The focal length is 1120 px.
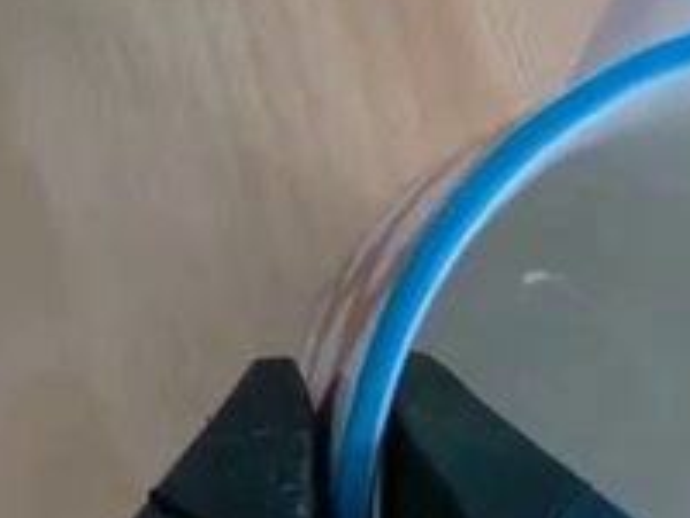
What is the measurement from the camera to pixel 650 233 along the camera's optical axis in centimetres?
14.2

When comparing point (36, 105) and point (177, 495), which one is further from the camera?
point (36, 105)

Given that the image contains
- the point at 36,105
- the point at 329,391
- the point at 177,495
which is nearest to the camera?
the point at 177,495

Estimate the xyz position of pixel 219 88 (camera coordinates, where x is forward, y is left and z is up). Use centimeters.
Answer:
(19.9, 2.3, 3.1)

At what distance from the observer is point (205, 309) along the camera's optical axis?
0.640 feet

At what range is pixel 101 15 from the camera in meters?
0.196

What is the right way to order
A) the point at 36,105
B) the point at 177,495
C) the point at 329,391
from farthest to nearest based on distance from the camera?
the point at 36,105 > the point at 329,391 > the point at 177,495

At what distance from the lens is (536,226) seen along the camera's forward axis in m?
0.146

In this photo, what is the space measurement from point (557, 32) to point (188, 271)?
0.264 feet

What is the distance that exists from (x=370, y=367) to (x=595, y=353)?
0.223ft

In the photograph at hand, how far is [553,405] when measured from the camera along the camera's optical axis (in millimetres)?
150

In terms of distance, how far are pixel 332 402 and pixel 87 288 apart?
10.7 cm

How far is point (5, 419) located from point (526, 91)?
0.359 ft

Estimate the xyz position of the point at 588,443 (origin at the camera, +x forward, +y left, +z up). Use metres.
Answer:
(0.149, -0.031, -0.024)

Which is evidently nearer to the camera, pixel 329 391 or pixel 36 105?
pixel 329 391

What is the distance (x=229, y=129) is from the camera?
0.198 metres

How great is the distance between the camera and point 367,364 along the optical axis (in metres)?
0.089

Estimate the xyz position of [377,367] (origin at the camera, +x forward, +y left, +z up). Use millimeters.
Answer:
(89, -2, -8)

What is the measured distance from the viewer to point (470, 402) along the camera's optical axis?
0.097m

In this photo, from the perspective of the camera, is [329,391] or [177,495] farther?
[329,391]

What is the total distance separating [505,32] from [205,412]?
87mm

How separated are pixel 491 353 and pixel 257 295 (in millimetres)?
58

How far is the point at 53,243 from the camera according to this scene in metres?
0.192
